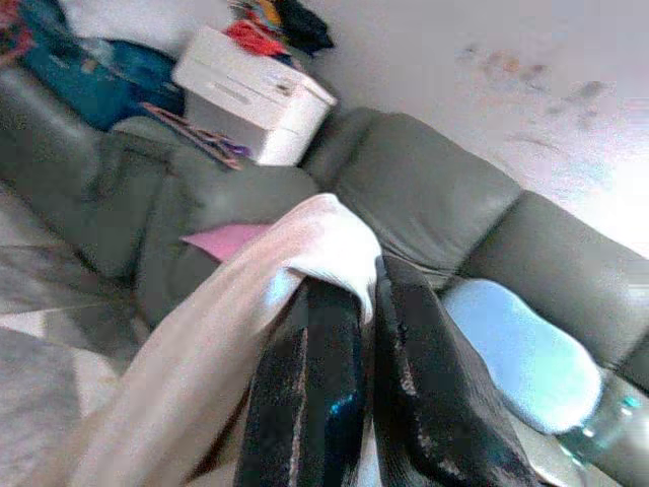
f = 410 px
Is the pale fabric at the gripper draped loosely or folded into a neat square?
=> It is draped loosely.
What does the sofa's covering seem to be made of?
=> Leather or imitation leather
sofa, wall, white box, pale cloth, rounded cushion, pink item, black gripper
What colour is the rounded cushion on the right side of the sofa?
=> Blue
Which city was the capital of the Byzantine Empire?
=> Constantinople
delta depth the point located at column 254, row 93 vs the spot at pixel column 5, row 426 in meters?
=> 0.248 m.
